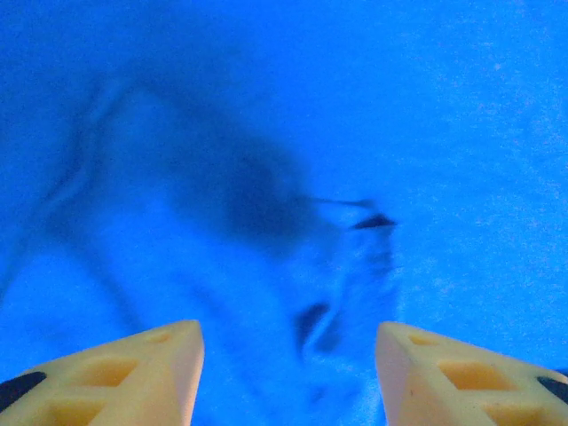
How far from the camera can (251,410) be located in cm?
15.1

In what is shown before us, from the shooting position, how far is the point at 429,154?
0.600ft

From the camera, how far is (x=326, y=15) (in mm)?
164

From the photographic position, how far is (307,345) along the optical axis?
16.0 cm

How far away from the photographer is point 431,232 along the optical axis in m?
0.183

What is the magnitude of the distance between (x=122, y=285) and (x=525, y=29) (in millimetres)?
260

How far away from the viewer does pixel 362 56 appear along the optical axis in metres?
0.171

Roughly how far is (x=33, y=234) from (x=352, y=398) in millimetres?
156

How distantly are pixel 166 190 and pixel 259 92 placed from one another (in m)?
0.060

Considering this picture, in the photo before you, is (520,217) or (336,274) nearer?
(336,274)

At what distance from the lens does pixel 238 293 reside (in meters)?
0.150

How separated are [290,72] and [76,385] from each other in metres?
0.143

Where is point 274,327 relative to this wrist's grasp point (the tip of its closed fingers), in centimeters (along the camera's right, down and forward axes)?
(-0.5, 1.8, 6.2)

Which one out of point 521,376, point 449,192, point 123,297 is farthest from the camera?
point 449,192

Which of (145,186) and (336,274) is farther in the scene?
(336,274)

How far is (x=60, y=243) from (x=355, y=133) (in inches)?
5.35

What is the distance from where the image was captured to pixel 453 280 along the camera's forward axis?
18.7 centimetres

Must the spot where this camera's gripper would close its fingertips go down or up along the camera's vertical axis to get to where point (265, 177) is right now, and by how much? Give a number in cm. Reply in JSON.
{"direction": "up", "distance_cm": 5.0}

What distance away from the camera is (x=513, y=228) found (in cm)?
20.1

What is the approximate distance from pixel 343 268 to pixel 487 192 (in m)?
0.100

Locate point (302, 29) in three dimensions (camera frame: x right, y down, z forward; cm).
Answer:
(0.9, -8.6, 16.1)

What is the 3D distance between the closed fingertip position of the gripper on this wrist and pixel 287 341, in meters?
0.068

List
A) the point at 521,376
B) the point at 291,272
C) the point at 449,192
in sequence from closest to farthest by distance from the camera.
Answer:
the point at 521,376, the point at 291,272, the point at 449,192

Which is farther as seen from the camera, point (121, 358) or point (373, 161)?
point (373, 161)

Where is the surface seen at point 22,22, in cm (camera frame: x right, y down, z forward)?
(-9.7, -7.0, 12.7)

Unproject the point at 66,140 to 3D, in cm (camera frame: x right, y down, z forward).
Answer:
(-8.3, -2.7, 13.1)

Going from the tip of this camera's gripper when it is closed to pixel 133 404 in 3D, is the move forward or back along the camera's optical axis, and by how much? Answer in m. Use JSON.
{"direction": "back", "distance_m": 0.037}
